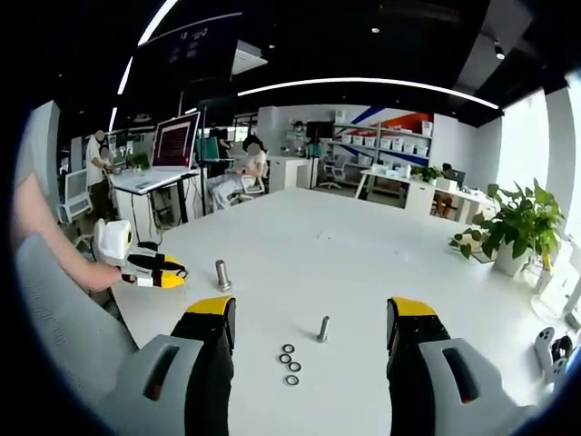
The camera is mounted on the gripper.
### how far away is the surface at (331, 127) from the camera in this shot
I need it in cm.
409.4 cm

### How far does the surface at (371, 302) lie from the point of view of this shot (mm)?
345 mm

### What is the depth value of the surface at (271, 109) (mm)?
5696 mm

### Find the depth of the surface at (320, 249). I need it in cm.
54.3 cm

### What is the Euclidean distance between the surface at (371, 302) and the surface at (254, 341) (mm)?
235 mm

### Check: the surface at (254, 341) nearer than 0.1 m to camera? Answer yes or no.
no

